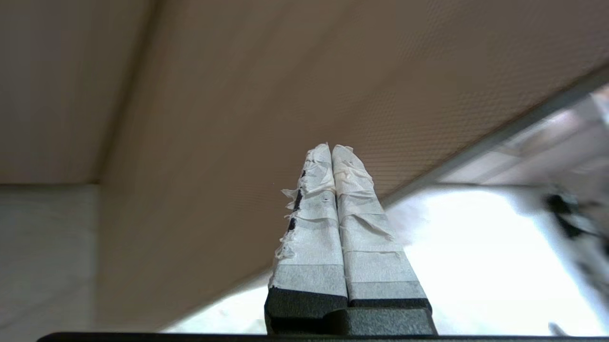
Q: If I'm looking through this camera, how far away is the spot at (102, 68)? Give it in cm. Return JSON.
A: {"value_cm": 47.4}
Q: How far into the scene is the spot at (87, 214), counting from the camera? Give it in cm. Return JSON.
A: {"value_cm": 75.0}
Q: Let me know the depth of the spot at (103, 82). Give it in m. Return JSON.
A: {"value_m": 0.497}
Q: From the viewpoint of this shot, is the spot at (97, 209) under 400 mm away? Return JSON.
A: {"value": false}
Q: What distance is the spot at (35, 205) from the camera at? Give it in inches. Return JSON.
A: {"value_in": 27.3}
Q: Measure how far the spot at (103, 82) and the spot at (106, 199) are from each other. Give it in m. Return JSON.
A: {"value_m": 0.298}
